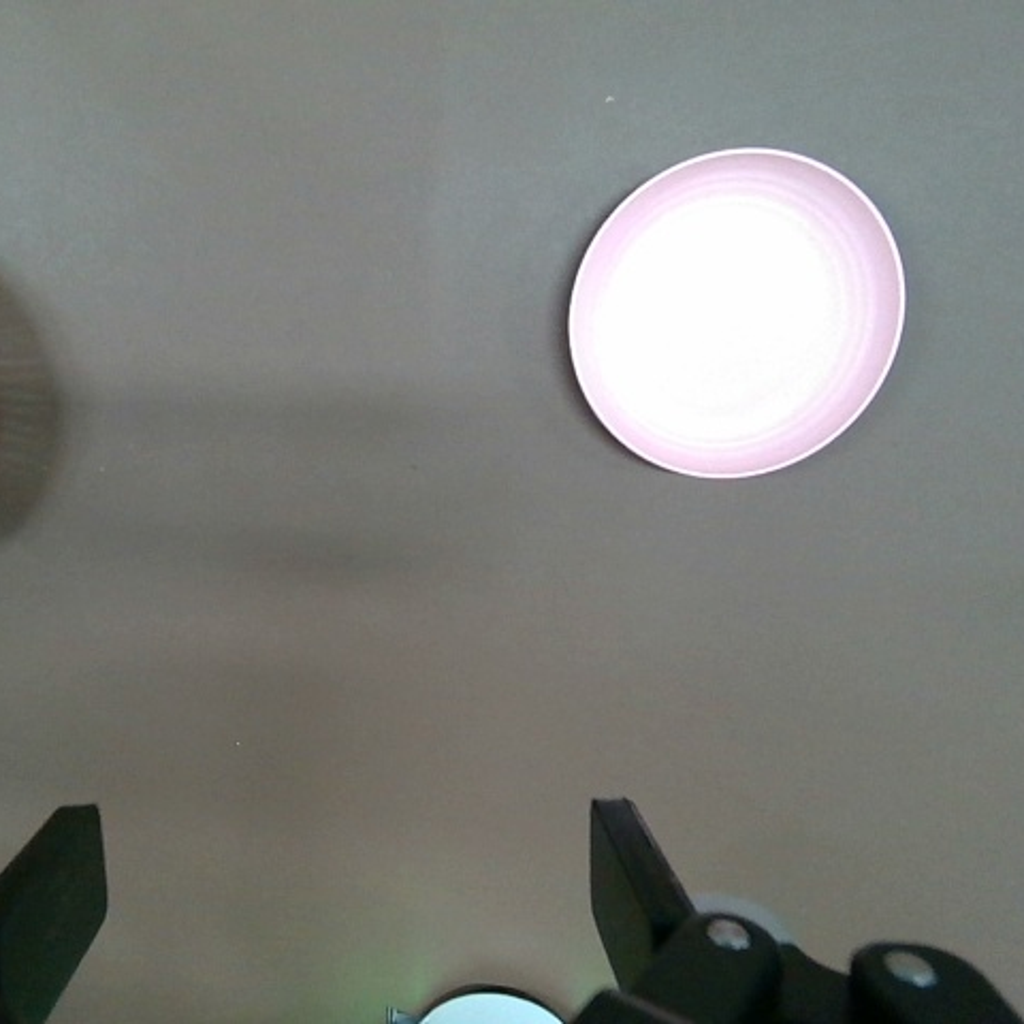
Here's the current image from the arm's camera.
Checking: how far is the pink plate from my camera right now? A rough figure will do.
514 millimeters.
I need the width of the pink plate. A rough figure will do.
197 millimeters.
